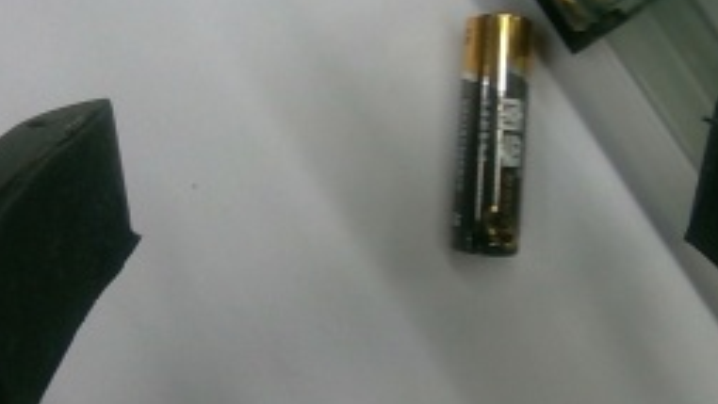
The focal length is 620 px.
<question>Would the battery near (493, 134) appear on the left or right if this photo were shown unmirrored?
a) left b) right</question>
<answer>b</answer>
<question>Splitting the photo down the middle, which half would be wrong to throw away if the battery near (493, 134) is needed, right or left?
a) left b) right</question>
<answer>b</answer>
